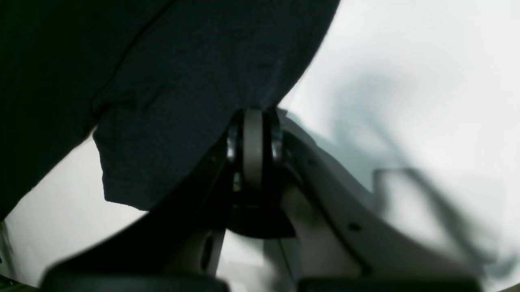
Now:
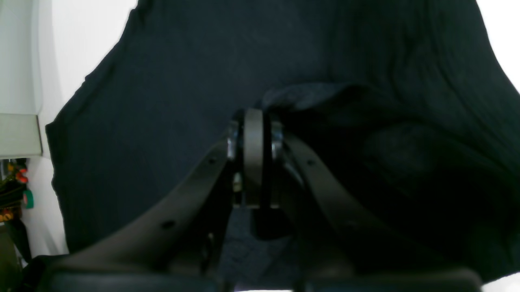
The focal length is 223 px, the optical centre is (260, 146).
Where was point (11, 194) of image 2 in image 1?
out of view
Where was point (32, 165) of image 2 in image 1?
out of view
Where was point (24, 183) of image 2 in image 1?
out of view
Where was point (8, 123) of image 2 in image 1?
out of view
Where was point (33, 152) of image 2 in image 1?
out of view
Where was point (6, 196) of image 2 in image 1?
out of view
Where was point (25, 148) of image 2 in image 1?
out of view
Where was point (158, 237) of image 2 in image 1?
on the gripper
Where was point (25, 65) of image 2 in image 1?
out of view
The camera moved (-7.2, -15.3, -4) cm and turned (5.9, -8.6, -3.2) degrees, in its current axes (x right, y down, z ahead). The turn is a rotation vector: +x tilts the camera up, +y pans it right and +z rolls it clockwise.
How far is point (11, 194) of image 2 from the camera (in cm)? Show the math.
Same point in image 1: out of view, so can't triangulate
Estimated depth ≈ 61.0 cm
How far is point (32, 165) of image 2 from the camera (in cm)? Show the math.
Same point in image 1: out of view, so can't triangulate
Estimated depth ≈ 58.4 cm
